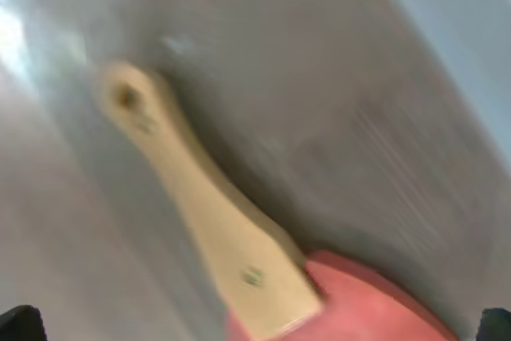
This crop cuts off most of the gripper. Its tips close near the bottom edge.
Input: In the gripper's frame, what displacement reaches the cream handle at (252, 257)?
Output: In the end effector's frame, the offset from the fingertips to the cream handle at (252, 257) is 0.002m to the left, 0.035m down and 0.073m forward.
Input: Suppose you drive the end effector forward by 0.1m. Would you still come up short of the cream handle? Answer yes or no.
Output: No
